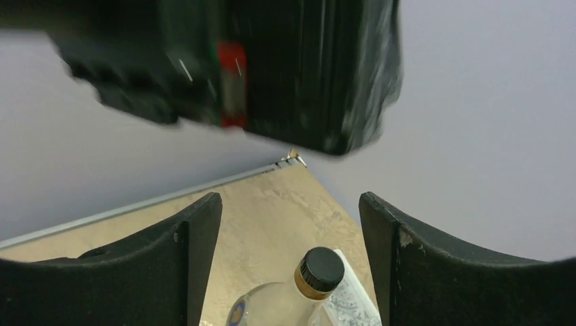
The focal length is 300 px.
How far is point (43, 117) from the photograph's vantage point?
0.346 meters

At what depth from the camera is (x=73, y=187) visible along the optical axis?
427mm

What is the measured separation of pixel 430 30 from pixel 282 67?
0.441 meters

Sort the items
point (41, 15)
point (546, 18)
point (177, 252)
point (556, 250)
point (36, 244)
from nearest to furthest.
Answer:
point (41, 15) < point (177, 252) < point (546, 18) < point (556, 250) < point (36, 244)

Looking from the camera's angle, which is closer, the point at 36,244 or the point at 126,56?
the point at 126,56

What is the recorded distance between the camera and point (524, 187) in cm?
36.5

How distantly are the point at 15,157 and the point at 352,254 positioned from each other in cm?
50.7

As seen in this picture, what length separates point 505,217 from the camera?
387 millimetres

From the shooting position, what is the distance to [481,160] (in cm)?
39.7

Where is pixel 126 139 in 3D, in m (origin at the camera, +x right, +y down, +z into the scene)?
(-0.246, -0.042, 0.432)

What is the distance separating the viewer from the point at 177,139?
19.24 inches

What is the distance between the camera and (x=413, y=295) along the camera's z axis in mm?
86

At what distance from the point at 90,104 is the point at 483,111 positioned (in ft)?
1.660

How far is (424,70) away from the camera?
0.433 metres

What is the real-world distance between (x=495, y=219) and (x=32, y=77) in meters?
0.586

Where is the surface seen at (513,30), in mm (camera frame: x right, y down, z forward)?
(261, -163, 346)

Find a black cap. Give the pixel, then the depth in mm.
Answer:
(319, 268), 188 mm

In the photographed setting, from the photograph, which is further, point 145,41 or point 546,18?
point 546,18
